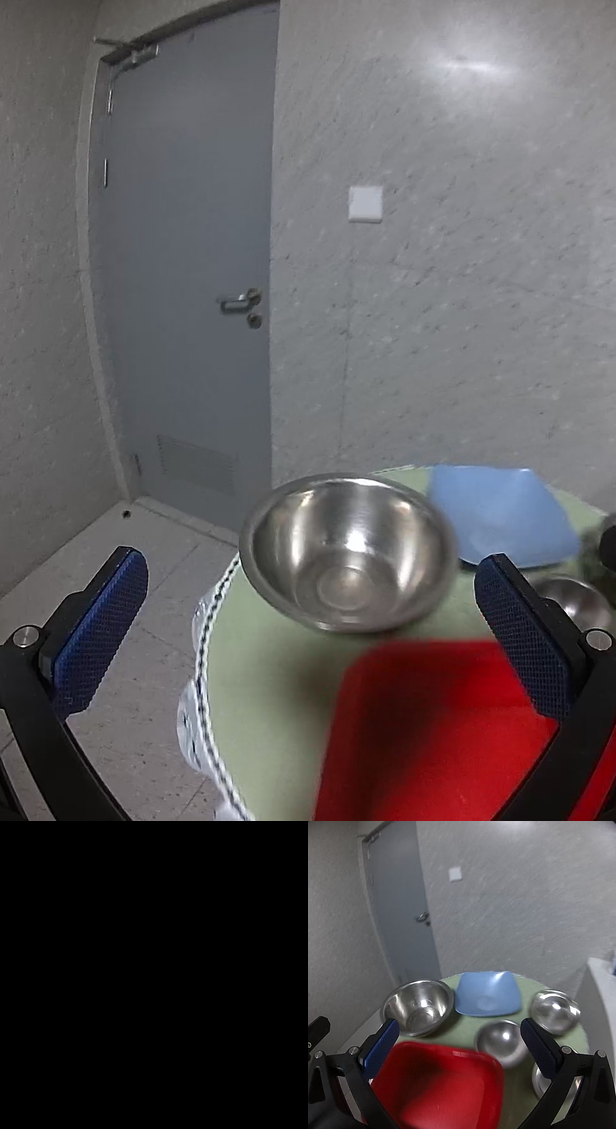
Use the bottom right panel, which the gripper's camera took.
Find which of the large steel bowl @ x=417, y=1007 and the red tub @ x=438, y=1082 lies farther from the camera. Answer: The large steel bowl, it's more distant.
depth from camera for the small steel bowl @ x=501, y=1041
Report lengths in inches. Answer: Around 12.1 in.
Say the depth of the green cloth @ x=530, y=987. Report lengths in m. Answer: I'd say 0.462 m.
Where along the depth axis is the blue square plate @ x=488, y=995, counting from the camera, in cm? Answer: Somewhere near 44.7 cm.
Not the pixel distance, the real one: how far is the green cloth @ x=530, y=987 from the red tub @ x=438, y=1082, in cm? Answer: I get 40.0 cm.
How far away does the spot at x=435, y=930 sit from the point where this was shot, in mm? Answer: Around 1116 mm.
